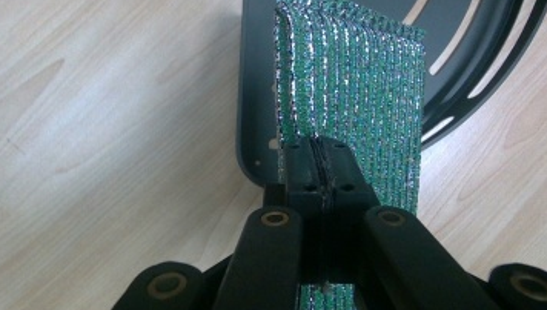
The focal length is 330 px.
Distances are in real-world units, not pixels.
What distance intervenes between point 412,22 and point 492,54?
0.224ft

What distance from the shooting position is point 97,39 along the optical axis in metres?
0.230

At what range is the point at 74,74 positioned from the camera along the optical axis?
9.02 inches

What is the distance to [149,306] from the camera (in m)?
0.054

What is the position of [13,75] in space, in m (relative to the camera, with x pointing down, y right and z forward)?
(-0.053, -0.173, 0.225)

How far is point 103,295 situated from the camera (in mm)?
234

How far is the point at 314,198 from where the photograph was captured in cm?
8.2

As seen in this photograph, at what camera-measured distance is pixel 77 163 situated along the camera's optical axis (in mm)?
231

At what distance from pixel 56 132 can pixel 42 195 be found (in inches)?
1.72

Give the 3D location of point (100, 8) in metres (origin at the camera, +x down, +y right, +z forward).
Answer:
(-0.100, -0.118, 0.230)

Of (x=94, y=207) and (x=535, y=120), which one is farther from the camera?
(x=535, y=120)

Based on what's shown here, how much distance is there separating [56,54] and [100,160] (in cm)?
7.7

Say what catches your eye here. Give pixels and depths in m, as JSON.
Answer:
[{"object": "tray", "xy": [257, 71], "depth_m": 0.239}]

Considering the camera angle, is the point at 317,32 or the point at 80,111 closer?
the point at 317,32

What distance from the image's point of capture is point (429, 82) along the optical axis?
0.254 meters

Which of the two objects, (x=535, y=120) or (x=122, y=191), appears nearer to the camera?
(x=122, y=191)

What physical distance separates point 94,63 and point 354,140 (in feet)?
0.614

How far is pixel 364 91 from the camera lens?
0.492 ft
